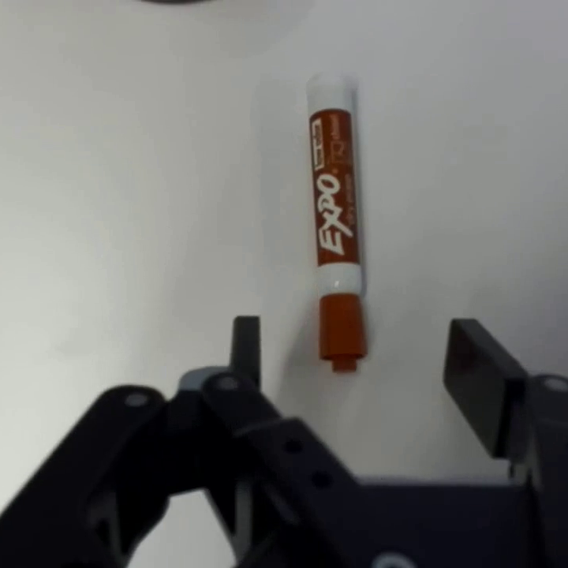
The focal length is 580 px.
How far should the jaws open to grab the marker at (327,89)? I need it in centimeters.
around 1.6 centimeters
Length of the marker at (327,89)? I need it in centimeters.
around 12.5 centimeters
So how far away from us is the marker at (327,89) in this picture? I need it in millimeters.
around 243 millimeters
